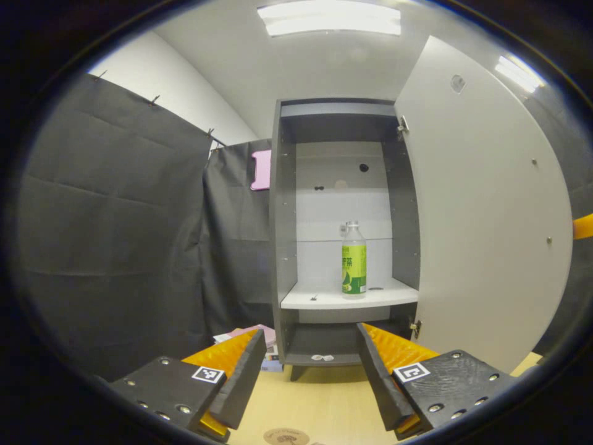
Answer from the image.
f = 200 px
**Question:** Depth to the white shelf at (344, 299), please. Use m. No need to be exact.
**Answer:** ~0.48 m

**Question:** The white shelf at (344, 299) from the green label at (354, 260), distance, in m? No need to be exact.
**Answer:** ~0.13 m

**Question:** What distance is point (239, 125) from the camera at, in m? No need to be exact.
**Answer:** ~2.68 m

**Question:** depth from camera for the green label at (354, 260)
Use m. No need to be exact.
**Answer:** ~0.47 m

